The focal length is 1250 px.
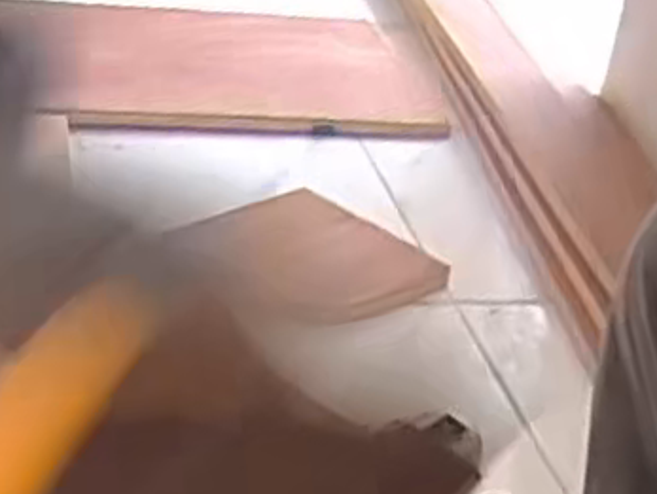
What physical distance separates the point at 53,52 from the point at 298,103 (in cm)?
29.0

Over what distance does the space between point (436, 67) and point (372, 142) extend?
6.03 inches

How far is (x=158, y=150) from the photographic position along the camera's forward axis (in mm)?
1368

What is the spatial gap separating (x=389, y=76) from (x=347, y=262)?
1.349 ft

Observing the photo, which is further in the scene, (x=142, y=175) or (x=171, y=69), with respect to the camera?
(x=171, y=69)

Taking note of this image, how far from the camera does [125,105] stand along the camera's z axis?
1.443m

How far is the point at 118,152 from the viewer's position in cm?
134.5

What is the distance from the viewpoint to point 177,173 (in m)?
1.343

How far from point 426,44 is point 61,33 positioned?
45.4cm

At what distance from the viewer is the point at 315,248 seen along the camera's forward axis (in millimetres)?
1162

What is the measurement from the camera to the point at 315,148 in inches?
55.72

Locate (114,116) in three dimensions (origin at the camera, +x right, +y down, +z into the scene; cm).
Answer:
(-23.7, -14.5, 137.3)

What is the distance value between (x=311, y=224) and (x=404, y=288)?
0.110 m

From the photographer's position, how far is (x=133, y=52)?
1.460 metres

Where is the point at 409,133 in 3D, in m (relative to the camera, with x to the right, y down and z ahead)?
(0.095, -0.132, 1.457)

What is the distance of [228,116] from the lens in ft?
4.705

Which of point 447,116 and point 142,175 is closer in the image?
point 142,175

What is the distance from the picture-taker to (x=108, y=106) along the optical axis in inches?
56.58

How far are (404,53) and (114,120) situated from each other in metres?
0.394

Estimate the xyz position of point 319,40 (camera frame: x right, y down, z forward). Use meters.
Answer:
(-0.012, -0.258, 1.552)
